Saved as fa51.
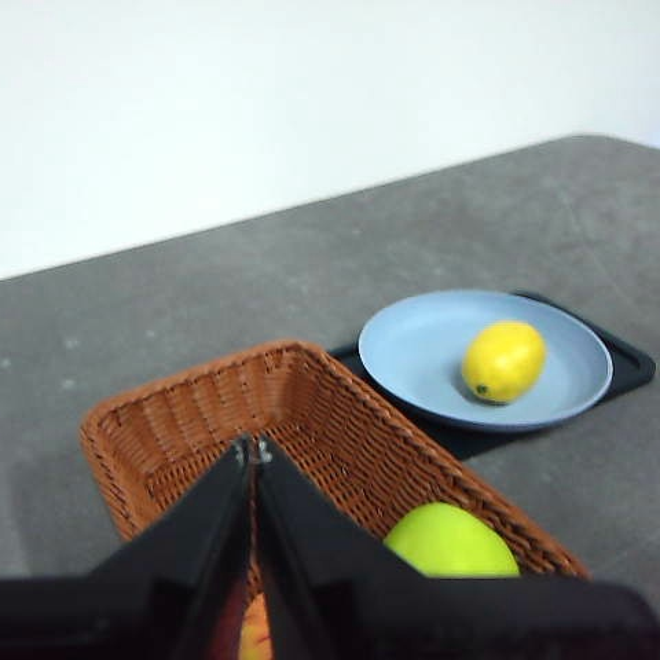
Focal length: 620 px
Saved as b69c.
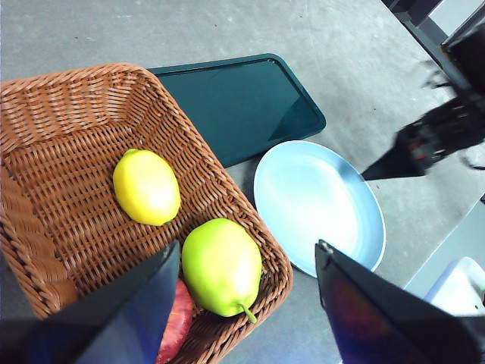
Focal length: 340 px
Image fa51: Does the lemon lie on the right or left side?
right
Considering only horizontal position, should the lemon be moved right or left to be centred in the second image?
right
